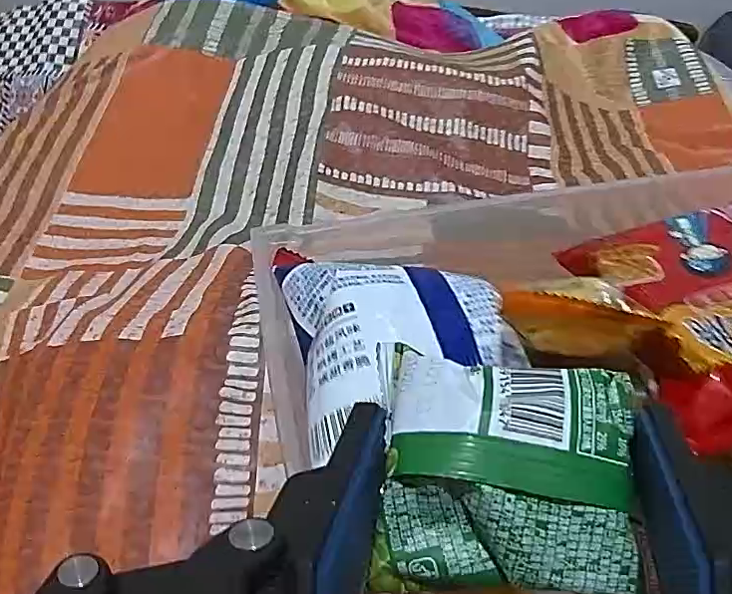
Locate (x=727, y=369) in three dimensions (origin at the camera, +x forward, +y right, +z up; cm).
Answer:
(15.9, 10.6, -2.3)

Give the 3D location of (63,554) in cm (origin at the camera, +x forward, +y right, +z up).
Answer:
(21.2, -12.9, -10.2)

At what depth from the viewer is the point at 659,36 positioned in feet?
1.948

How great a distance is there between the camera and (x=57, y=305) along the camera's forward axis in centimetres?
34.1

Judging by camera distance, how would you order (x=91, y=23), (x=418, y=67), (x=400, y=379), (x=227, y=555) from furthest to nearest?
(x=91, y=23), (x=418, y=67), (x=400, y=379), (x=227, y=555)

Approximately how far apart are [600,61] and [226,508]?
0.585 m

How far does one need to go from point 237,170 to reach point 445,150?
0.558 ft

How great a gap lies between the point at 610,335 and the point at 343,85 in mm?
394

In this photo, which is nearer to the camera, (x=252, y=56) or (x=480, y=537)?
(x=480, y=537)

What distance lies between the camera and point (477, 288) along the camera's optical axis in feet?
0.608

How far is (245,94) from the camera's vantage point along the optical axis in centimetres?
52.9

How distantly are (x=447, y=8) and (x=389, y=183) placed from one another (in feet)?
1.290

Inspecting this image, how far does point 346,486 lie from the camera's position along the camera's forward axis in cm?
9.1

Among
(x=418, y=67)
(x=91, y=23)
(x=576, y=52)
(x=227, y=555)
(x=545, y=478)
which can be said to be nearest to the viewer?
(x=227, y=555)

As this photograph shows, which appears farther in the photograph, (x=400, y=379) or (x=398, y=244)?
(x=398, y=244)

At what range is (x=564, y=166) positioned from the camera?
0.502 m

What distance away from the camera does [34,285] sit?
0.387 m

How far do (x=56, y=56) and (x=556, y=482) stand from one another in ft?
3.113

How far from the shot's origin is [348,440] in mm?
103

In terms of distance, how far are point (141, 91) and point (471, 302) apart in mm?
462

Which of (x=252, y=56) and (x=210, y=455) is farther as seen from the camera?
(x=252, y=56)

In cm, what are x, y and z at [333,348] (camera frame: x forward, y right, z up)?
(16.9, -0.9, -1.4)

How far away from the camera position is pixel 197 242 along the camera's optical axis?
0.404 metres
